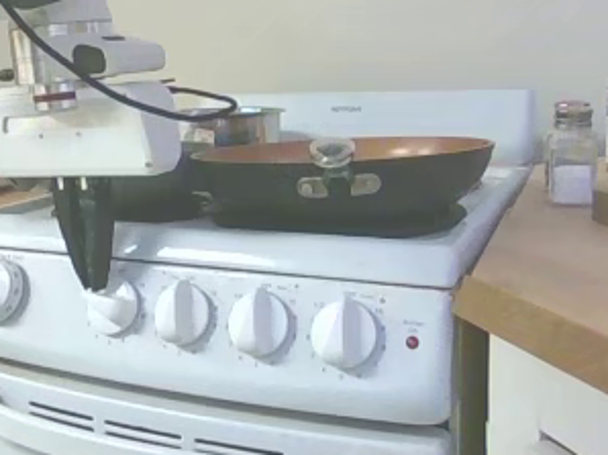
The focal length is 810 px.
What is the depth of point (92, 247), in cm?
67.9
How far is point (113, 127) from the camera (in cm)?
63.5
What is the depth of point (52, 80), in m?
0.638
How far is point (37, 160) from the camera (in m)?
0.692
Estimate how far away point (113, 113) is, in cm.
63.6
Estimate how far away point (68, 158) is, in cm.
67.0
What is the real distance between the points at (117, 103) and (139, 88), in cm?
2.4
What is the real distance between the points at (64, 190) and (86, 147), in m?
0.055
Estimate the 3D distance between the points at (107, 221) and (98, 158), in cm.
6.7
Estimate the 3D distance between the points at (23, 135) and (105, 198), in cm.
9.2
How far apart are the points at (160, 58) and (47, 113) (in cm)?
11.2
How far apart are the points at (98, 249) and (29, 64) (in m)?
0.166
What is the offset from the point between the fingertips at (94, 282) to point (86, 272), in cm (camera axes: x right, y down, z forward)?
-0.5, -1.1, -1.2
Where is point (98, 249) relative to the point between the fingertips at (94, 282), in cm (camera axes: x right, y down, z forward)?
0.5, -3.0, -1.5
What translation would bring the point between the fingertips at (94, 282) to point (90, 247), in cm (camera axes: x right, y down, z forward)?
-0.1, -3.2, -1.9
